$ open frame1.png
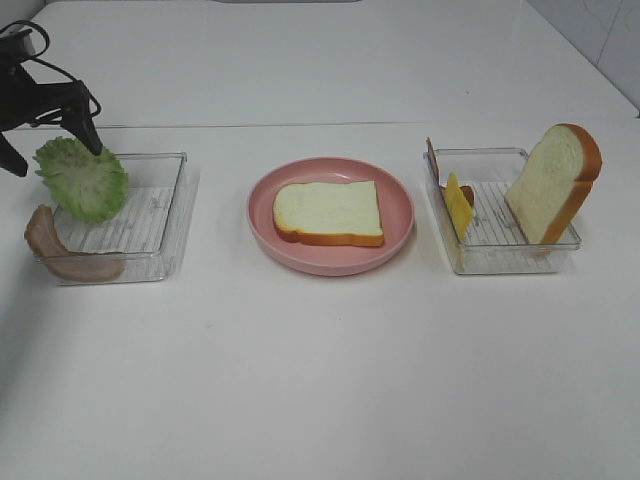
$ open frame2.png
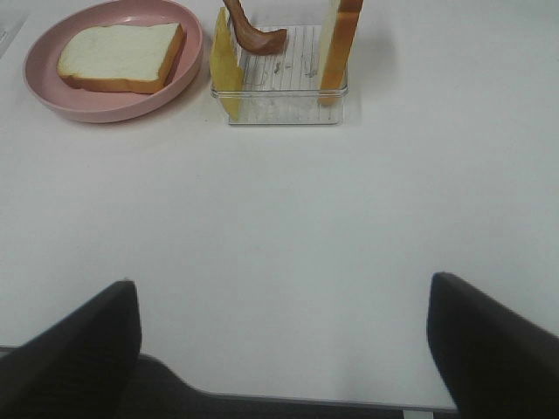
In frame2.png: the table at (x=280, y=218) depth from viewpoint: 38.4cm
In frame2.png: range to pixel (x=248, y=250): 36.9cm
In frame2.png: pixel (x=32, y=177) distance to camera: 43.5cm
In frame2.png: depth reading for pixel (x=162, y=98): 45.8cm
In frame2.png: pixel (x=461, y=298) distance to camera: 10.1cm
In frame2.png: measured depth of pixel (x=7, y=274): 37.5cm
